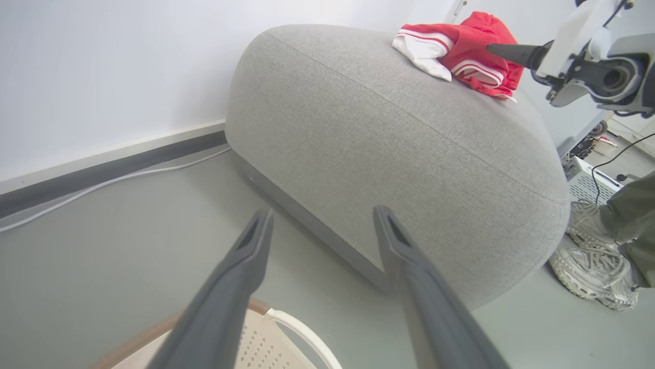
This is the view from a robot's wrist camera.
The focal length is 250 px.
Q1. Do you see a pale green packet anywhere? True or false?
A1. false

Q2. Locate the grey seat and estimate the distance from the camera (cm).
A2. <384, 133>, 31.5 cm

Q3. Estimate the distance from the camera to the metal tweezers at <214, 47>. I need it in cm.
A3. not in this picture

Q4. What distance separates the point at <438, 316> from the camera? I need it in cm.
A4. 6.2 cm

Q5. I want to know how far the point at <122, 117> is from the camera. I need it in cm.
A5. 44.7 cm

